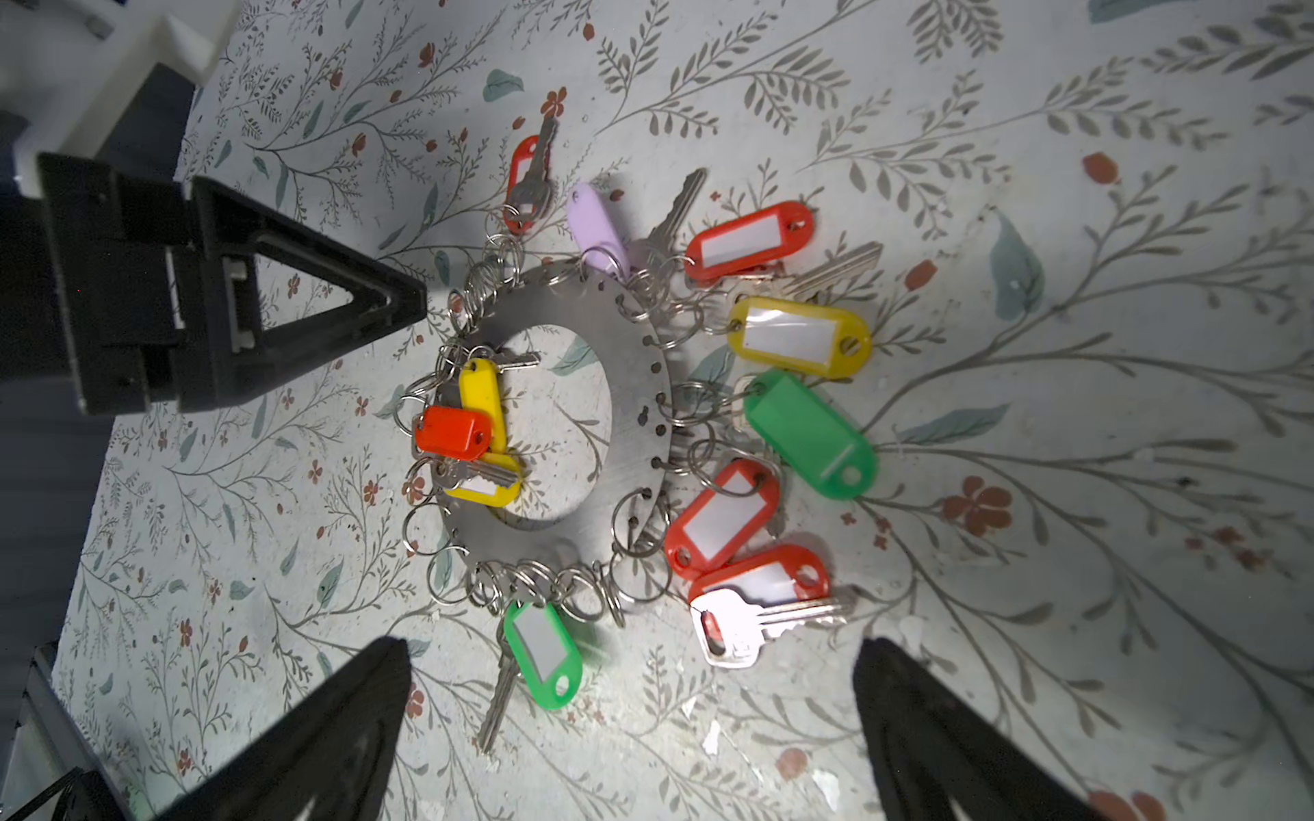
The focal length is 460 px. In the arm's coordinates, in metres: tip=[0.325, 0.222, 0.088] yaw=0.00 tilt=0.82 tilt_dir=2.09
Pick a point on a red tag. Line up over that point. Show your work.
Red tag: pixel (718, 523)
Where the gripper would land: (728, 600)
Offset right in the picture ≈ -0.002 m
Offset up in the picture ≈ 0.024 m
Picture right, in the arm's axes = (cos(yaw), sin(yaw)) = (cos(0.00), sin(0.00)) = (1.000, 0.000)
Picture up, in the arm's axes = (-sin(yaw), cos(yaw)) = (0.000, 1.000)
Move = offset right * picture right + offset up * picture up = -0.002 * (1.000, 0.000) + 0.024 * (0.000, 1.000) = (-0.002, 0.024) m
Goal = tip + move = (0.325, 0.222) + (-0.002, 0.024) = (0.323, 0.246) m
Distance to move = sqrt((-0.002)^2 + 0.024^2) = 0.024 m
Lined up before the move (within 0.02 m)? 0.024 >= 0.02, so no
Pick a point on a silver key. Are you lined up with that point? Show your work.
Silver key: pixel (750, 625)
Where the gripper would land: (728, 600)
Offset right in the picture ≈ 0.006 m
Offset up in the picture ≈ -0.008 m
Picture right, in the arm's axes = (cos(yaw), sin(yaw)) = (cos(0.00), sin(0.00)) = (1.000, 0.000)
Picture up, in the arm's axes = (-sin(yaw), cos(yaw)) = (0.000, 1.000)
Move = offset right * picture right + offset up * picture up = 0.006 * (1.000, 0.000) + (-0.008) * (0.000, 1.000) = (0.006, -0.008) m
Goal = tip + move = (0.325, 0.222) + (0.006, -0.008) = (0.331, 0.214) m
Distance to move = sqrt(0.006^2 + (-0.008)^2) = 0.010 m
Lined up (within 0.02 m)? 0.010 < 0.02, so yes
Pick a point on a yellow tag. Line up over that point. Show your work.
Yellow tag: pixel (814, 340)
Where the gripper would land: (728, 600)
Offset right in the picture ≈ 0.035 m
Offset up in the picture ≈ 0.081 m
Picture right, in the arm's axes = (cos(yaw), sin(yaw)) = (cos(0.00), sin(0.00)) = (1.000, 0.000)
Picture up, in the arm's axes = (-sin(yaw), cos(yaw)) = (0.000, 1.000)
Move = offset right * picture right + offset up * picture up = 0.035 * (1.000, 0.000) + 0.081 * (0.000, 1.000) = (0.035, 0.081) m
Goal = tip + move = (0.325, 0.222) + (0.035, 0.081) = (0.360, 0.303) m
Distance to move = sqrt(0.035^2 + 0.081^2) = 0.088 m
Lined up before the move (within 0.02 m)? 0.088 >= 0.02, so no
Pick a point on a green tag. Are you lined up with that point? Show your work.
Green tag: pixel (801, 425)
Where the gripper would land: (728, 600)
Offset right in the picture ≈ 0.028 m
Offset up in the picture ≈ 0.054 m
Picture right, in the arm's axes = (cos(yaw), sin(yaw)) = (cos(0.00), sin(0.00)) = (1.000, 0.000)
Picture up, in the arm's axes = (-sin(yaw), cos(yaw)) = (0.000, 1.000)
Move = offset right * picture right + offset up * picture up = 0.028 * (1.000, 0.000) + 0.054 * (0.000, 1.000) = (0.028, 0.054) m
Goal = tip + move = (0.325, 0.222) + (0.028, 0.054) = (0.353, 0.276) m
Distance to move = sqrt(0.028^2 + 0.054^2) = 0.061 m
Lined up (within 0.02 m)? 0.061 >= 0.02, so no
